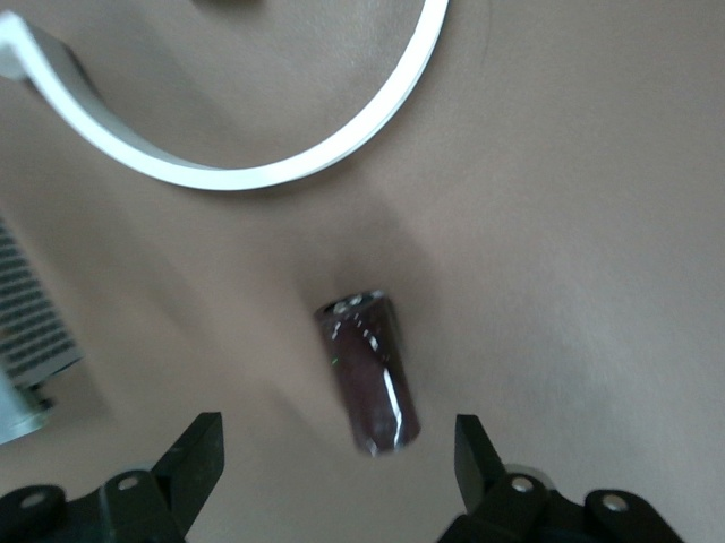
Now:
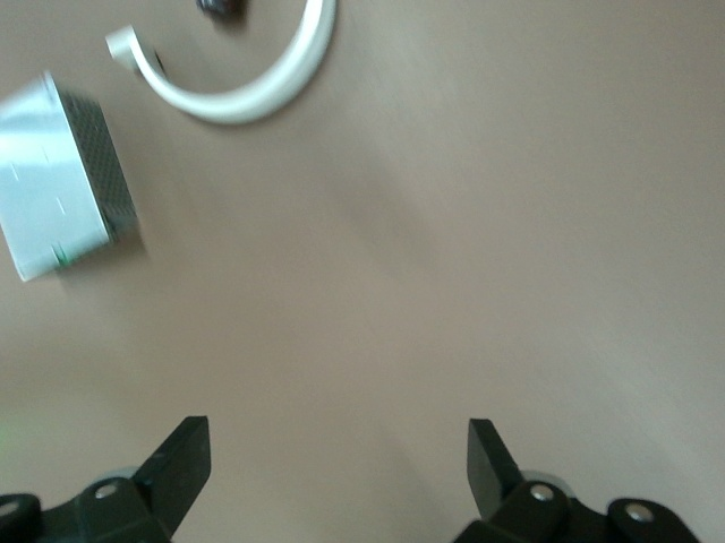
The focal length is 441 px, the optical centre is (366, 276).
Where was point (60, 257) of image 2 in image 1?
out of view
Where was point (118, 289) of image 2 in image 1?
[62, 464]
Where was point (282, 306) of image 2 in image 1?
[362, 482]
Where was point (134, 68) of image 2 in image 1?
[20, 76]
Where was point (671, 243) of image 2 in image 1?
out of view
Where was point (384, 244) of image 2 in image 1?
[536, 393]
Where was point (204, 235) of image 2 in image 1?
[214, 382]
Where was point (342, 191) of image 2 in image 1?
[466, 313]
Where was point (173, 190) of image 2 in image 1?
[145, 309]
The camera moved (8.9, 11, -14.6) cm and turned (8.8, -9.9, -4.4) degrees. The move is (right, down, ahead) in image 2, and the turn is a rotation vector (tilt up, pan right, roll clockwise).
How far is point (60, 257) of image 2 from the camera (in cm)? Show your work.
In image 1: out of view, so can't triangulate
Estimated depth ≈ 34.2 cm
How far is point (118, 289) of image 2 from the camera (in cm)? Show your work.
In image 1: (62, 464)
Lens distortion: small
Without the rotation = (62, 464) rotated by (-8.8, 9.9, 4.4) degrees = (131, 504)
Shift in y = 504 - 289 = 215 px
Pixels from centre = 504 - 276 = 228 px
Depth = (focal length * move down - pixels from centre * move ahead) / shift = (441 * 11 - 228 * (-14.6)) / 215 = (4851 - (-3328.8)) / 215 = 8179.8 / 215 = 38.0 cm
